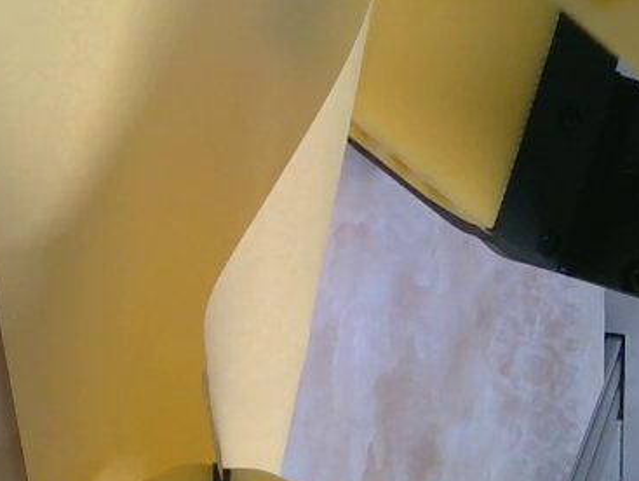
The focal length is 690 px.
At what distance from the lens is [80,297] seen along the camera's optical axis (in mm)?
96

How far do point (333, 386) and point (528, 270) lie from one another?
0.18 metres

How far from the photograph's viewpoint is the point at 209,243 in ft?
0.36

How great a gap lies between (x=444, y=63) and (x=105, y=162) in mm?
76

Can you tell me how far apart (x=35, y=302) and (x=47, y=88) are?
0.03 meters

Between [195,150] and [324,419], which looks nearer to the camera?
[195,150]

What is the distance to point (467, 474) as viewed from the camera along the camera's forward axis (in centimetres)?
26.8

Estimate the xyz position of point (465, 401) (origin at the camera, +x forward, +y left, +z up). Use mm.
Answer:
(261, -53, -59)

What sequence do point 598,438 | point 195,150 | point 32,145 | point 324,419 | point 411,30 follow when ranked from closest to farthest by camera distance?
point 32,145, point 195,150, point 411,30, point 324,419, point 598,438

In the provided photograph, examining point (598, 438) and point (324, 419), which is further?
point (598, 438)

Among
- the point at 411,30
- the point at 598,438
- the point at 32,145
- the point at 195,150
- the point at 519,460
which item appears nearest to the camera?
the point at 32,145

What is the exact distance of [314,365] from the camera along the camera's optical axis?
0.16 metres

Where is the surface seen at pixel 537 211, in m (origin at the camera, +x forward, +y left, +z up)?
(0.153, -0.045, 0.006)

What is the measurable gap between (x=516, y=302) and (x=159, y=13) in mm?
244

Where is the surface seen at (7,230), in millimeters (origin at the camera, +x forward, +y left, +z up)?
(86, 41, 1)

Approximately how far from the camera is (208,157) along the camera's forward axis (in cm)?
11.1

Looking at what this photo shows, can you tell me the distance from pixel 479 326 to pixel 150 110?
0.640ft

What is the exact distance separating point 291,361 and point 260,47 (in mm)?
54

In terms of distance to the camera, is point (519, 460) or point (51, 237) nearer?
point (51, 237)

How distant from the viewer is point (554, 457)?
0.41 meters

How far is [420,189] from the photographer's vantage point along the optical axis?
154mm

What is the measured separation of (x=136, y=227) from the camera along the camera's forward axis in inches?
4.08

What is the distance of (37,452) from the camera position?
9.2 centimetres
